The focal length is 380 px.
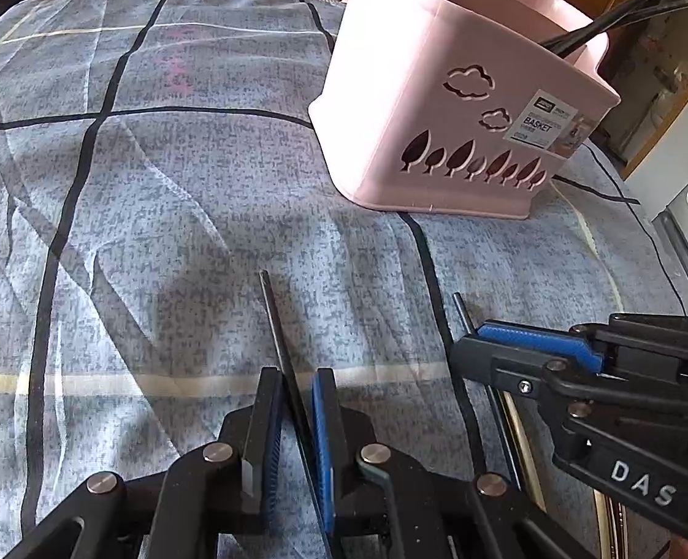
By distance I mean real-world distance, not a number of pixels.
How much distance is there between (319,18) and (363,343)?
34.9 cm

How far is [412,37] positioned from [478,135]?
63 millimetres

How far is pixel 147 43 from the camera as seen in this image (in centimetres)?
21.6

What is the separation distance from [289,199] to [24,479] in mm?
155

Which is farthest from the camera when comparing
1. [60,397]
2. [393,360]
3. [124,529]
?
[393,360]

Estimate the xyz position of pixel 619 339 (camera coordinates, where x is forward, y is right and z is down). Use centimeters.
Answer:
(12.0, 11.1, 2.3)

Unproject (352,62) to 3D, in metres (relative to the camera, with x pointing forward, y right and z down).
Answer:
(0.168, 0.007, -0.109)

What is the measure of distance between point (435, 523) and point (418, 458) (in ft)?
0.23

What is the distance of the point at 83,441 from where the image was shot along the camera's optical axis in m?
0.09

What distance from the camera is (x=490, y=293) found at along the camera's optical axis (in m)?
0.18

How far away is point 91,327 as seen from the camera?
10.8 centimetres

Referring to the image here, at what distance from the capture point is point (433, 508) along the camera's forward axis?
0.06m

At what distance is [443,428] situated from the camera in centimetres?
13.3

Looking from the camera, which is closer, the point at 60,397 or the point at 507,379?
the point at 60,397

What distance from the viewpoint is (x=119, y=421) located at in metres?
0.10

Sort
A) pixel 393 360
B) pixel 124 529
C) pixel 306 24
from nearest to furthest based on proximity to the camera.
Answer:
pixel 124 529 → pixel 393 360 → pixel 306 24

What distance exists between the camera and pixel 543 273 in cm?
20.7

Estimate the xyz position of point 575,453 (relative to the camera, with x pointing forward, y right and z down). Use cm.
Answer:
(8.2, 6.5, 4.7)

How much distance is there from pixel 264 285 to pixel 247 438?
68mm

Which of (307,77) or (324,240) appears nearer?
(324,240)

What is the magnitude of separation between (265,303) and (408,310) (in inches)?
2.35

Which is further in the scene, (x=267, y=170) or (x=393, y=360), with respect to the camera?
(x=267, y=170)

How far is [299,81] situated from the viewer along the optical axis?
0.760ft
